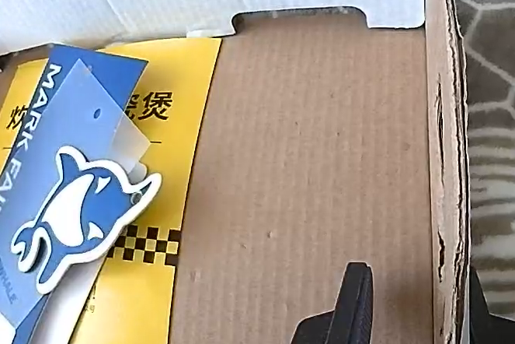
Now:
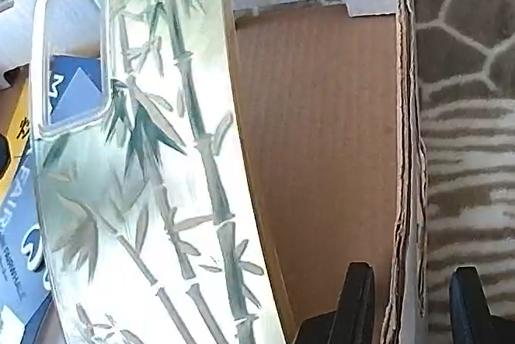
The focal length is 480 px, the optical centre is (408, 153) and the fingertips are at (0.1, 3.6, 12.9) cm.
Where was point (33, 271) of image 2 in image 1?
[25, 272]
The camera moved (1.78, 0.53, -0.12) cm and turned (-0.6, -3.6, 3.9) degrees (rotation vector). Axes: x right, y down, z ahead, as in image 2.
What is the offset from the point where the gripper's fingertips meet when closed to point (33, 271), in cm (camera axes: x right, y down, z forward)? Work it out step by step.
Same point in image 1: (25, 272)
Lens distortion: too large to triangulate
Depth by eye ≈ 13.7 cm
Right of the camera ≈ -14.2 cm
Down from the camera ≈ 4.5 cm
From the fingertips = (right, down, depth) - fingertips = (-14.2, 4.5, 13.7) - (0.1, 3.6, 12.9) = (-14.3, 0.9, 0.8) cm
Would the fingertips close on that exact spot? no
